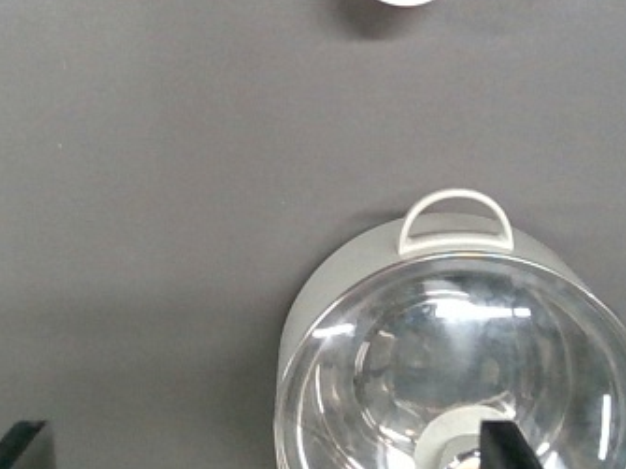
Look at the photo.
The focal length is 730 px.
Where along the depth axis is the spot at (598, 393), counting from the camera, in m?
The spot at (598, 393) sits about 0.493 m away.
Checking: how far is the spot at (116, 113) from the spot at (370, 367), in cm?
It's about 27.6 cm.
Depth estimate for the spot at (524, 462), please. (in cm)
13.4 cm, roughly.
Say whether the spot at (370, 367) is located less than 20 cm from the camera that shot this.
no
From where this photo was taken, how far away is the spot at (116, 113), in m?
The depth is 0.552 m.
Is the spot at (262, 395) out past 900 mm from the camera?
no
